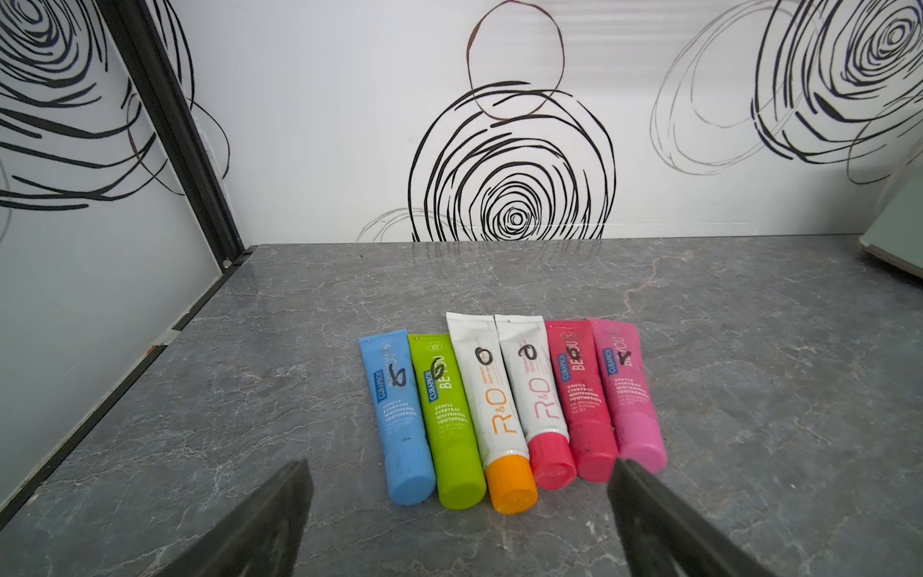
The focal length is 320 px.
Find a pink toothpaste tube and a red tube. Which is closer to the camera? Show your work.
Pink toothpaste tube: pixel (632, 413), depth ≈ 21.9 cm
Red tube: pixel (572, 347), depth ≈ 27.9 cm
Depths: 21.9 < 27.9
Closer to the camera: pink toothpaste tube
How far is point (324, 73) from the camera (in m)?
0.389
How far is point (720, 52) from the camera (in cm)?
40.5
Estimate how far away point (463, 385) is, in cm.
24.6
